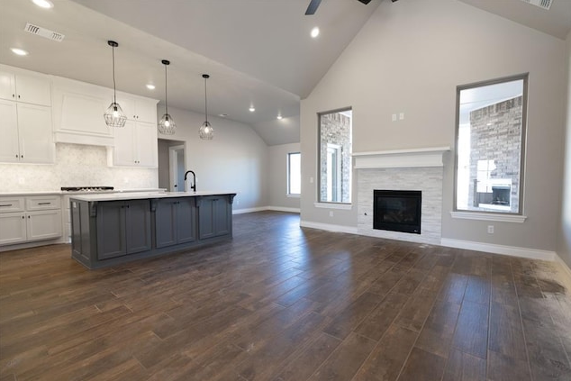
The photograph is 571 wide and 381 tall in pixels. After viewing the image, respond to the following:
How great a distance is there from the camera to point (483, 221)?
411 centimetres

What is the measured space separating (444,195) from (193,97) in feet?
18.9

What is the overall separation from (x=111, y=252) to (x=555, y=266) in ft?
19.8

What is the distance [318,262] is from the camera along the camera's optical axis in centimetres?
362

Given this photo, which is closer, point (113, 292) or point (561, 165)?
point (113, 292)

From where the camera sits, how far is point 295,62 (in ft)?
16.2

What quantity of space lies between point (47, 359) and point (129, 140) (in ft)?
16.8

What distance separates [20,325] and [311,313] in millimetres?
2434

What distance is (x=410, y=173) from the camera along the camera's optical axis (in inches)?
188

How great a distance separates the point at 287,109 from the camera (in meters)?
7.30

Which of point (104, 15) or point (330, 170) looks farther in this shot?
point (330, 170)

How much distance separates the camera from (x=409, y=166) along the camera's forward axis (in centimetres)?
467

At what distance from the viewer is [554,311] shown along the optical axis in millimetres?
2282

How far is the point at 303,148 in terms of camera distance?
6256 millimetres

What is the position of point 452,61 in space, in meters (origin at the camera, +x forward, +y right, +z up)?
(4.30, 2.82, 2.17)

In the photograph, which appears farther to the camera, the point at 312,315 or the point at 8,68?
the point at 8,68

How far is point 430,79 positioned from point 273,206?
6781 mm

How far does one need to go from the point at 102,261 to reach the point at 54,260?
1.04 meters

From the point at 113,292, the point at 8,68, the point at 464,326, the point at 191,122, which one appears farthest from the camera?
the point at 191,122

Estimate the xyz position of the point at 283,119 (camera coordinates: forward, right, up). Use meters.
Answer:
(8.40, -0.08, 2.35)

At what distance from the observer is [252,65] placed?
4573 millimetres

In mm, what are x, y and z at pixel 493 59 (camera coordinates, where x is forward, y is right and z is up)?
(3975, 3230, 2032)

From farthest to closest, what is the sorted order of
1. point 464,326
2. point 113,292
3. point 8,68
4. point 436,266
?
point 8,68 → point 436,266 → point 113,292 → point 464,326
